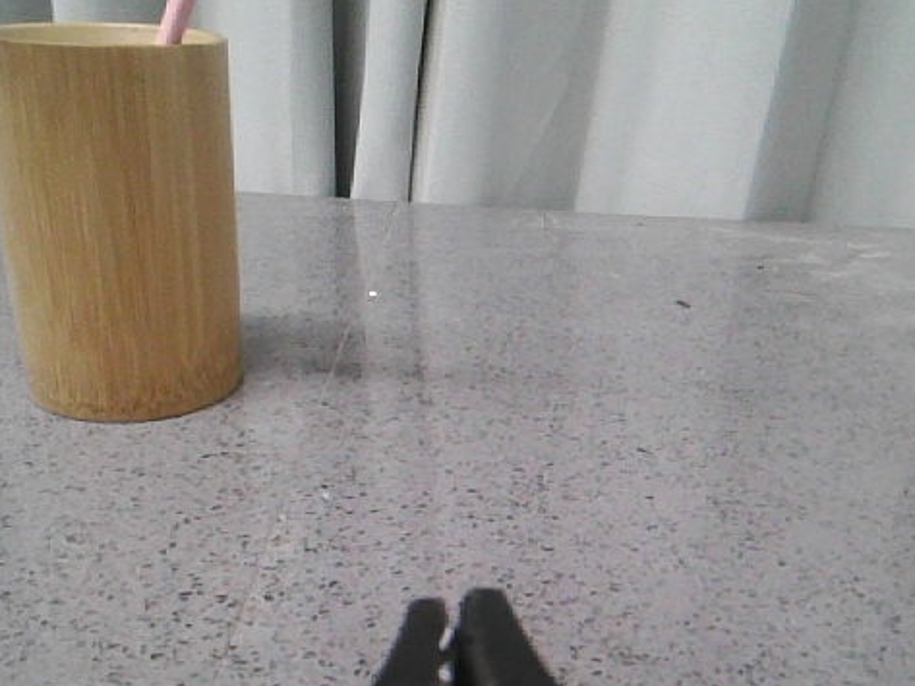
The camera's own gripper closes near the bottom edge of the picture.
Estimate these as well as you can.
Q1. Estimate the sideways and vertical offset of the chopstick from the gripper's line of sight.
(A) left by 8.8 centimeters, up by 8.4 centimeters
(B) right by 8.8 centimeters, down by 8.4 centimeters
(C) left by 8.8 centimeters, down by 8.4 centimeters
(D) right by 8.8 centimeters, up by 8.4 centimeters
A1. A

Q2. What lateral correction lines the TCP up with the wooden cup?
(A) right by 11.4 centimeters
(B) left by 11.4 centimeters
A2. B

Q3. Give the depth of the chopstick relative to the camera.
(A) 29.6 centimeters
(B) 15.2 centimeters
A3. A

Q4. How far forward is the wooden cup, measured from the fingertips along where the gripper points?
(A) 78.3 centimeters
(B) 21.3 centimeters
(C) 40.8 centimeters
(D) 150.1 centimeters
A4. B

